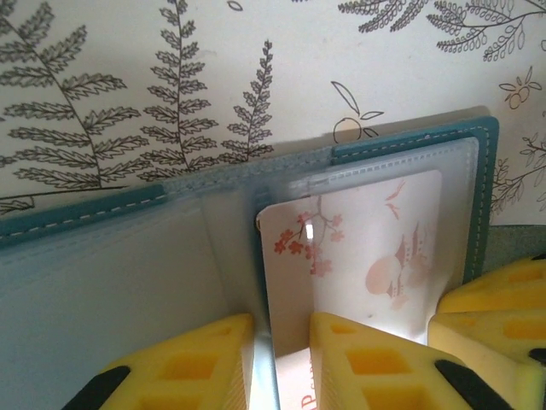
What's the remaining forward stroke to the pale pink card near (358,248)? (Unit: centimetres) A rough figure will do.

Around 1 centimetre to go.

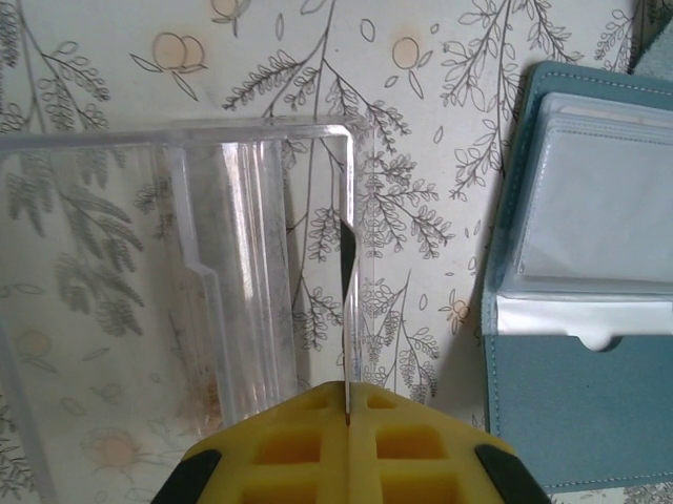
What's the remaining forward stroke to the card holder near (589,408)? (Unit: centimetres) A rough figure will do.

Around 5 centimetres to go.

